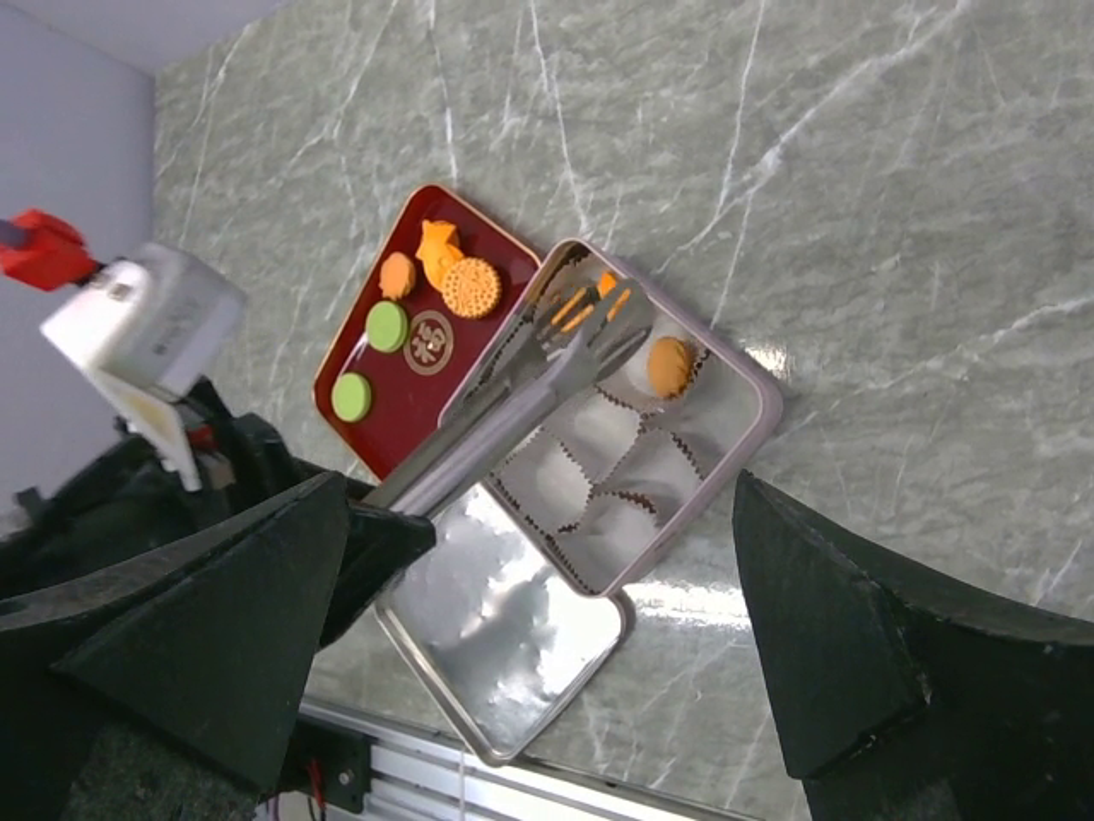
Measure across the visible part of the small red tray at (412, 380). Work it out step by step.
Actual span ≈ 24.0 cm
Edges: (342, 436), (485, 217)
Span in pixels = √((485 − 342)² + (436 − 217)²) = 262 px
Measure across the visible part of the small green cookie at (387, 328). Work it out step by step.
Actual span ≈ 4.4 cm
Edges: (387, 301), (387, 351)
Span in pixels = 351 − 301 = 50 px
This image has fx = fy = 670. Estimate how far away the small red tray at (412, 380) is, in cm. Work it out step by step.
Depth = focal length × actual span ÷ span in pixels = 670 × 24.0 ÷ 262 = 61.4 cm
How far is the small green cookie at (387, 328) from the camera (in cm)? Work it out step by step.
Depth = focal length × actual span ÷ span in pixels = 670 × 4.4 ÷ 50 = 59.0 cm
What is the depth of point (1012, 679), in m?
0.06
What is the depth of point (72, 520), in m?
0.21
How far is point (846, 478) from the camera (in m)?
0.41
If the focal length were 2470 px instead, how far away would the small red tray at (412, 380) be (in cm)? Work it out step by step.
Depth = focal length × actual span ÷ span in pixels = 2470 × 24.0 ÷ 262 = 226.3 cm
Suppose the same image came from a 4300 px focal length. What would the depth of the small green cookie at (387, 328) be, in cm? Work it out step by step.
Depth = focal length × actual span ÷ span in pixels = 4300 × 4.4 ÷ 50 = 378.4 cm
